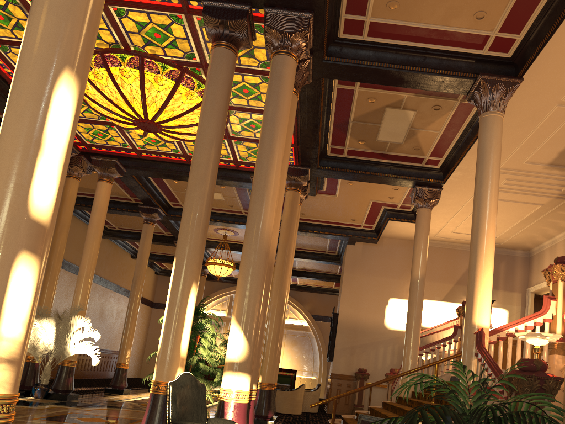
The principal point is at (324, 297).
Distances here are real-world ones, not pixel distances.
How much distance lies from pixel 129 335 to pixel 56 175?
13004 mm

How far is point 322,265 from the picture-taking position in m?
22.2

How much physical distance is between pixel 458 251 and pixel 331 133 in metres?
8.54

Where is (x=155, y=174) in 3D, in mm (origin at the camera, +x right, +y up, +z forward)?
(-4346, 3224, 12547)

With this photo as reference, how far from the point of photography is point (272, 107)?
6.27 meters

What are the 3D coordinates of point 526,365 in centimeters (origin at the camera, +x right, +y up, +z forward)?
(213, -70, 493)

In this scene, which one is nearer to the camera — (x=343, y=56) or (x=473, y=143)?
(x=343, y=56)

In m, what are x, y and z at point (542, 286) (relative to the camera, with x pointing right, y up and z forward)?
(7.24, 0.35, 15.62)

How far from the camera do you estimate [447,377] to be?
36.0ft

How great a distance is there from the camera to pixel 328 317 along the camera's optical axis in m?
27.9

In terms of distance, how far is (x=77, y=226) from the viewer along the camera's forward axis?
1816 cm

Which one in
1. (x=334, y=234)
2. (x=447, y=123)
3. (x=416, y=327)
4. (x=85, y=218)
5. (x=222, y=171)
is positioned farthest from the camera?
(x=85, y=218)

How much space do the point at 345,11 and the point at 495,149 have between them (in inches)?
115

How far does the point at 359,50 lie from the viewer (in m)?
7.30

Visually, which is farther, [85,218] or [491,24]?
[85,218]

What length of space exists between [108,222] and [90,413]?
11.5 meters

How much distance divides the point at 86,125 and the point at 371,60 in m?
7.03

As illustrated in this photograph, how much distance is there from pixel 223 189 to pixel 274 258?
306 inches

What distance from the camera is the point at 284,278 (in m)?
10.8

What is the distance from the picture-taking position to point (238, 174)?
489 inches

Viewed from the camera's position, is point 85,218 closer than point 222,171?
No

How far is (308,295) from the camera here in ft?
92.3

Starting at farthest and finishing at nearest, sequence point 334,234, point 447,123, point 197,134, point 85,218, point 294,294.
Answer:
point 294,294
point 85,218
point 334,234
point 447,123
point 197,134
